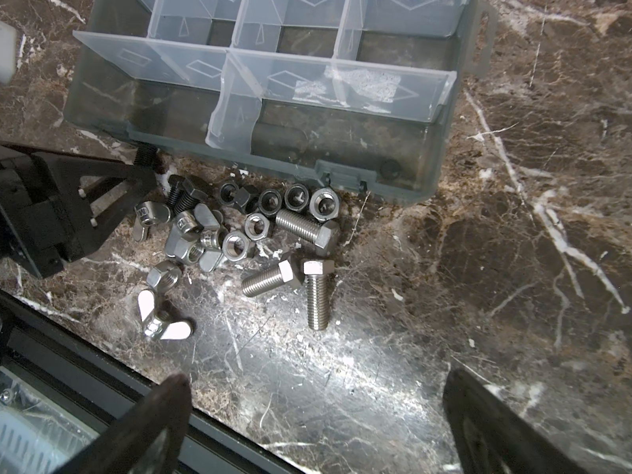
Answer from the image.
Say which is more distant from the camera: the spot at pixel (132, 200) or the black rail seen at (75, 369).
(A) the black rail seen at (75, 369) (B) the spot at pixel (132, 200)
(A) the black rail seen at (75, 369)
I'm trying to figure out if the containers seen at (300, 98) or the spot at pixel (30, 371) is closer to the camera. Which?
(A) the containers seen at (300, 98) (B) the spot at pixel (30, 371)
(A) the containers seen at (300, 98)
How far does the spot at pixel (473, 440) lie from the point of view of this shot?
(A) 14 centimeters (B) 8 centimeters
(B) 8 centimeters
